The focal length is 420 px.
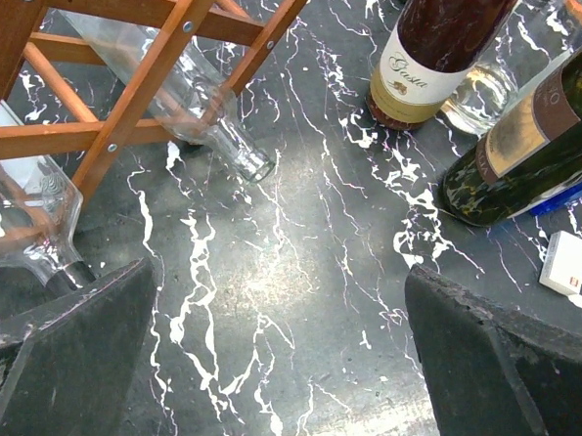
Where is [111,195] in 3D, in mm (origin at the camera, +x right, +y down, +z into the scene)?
(-164, -21, 381)

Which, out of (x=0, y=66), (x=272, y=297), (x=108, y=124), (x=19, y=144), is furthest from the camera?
(x=272, y=297)

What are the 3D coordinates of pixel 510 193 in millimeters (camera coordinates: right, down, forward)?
(178, -20, 345)

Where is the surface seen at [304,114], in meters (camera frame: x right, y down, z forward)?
(0.014, -0.106, 0.435)

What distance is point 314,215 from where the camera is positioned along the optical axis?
40.0 centimetres

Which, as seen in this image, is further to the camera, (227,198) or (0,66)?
(227,198)

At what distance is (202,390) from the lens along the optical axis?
13.32 inches

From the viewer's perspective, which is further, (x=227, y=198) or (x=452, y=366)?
(x=227, y=198)

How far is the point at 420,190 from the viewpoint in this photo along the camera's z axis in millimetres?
423

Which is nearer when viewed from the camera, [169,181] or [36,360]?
[36,360]

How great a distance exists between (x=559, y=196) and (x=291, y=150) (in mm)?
254

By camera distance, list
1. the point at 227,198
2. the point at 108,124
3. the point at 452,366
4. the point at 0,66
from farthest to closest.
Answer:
1. the point at 227,198
2. the point at 108,124
3. the point at 0,66
4. the point at 452,366

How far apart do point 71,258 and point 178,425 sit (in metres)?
0.15

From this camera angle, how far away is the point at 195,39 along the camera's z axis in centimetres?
44.5

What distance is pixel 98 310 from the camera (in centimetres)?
10.3

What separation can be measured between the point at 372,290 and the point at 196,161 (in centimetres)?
20.3

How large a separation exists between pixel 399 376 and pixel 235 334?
0.475ft

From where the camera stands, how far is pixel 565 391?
0.07 meters

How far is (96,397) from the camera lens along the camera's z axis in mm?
103

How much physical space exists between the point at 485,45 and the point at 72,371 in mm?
361

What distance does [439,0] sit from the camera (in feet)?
1.00

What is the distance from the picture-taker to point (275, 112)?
43.1cm

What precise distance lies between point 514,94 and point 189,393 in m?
0.44
